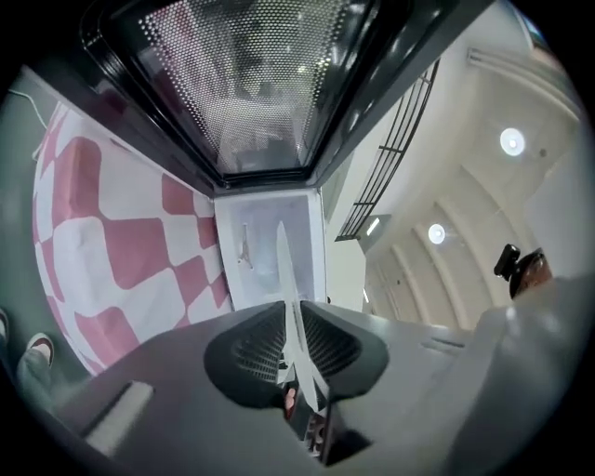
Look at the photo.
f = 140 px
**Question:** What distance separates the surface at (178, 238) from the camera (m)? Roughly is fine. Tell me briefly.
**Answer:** The camera is separated from the surface at (178, 238) by 0.17m.

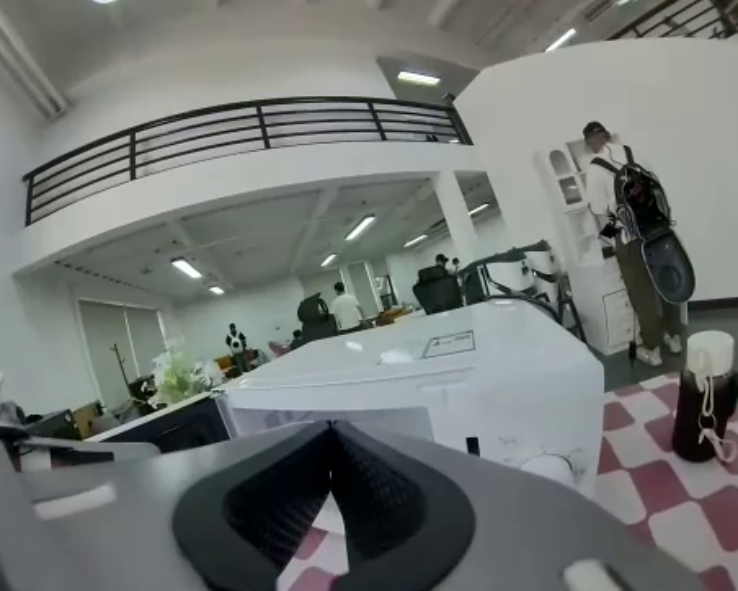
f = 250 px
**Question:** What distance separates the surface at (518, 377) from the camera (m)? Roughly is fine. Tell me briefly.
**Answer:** The camera is separated from the surface at (518, 377) by 0.14m.

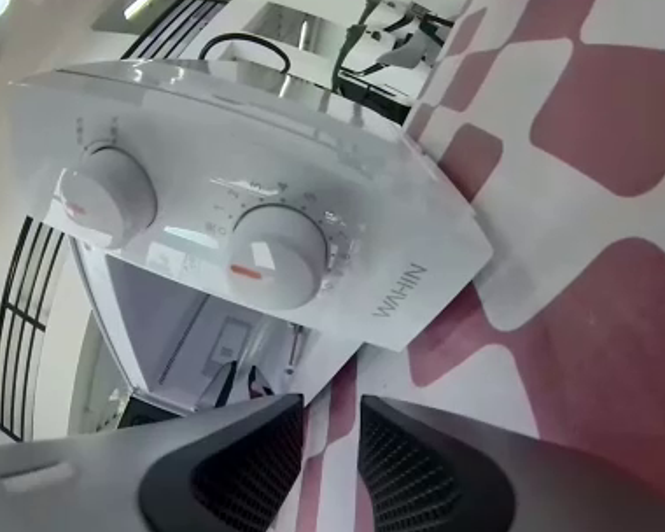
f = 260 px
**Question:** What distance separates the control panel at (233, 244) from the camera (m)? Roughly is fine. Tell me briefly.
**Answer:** The camera is separated from the control panel at (233, 244) by 0.08m.

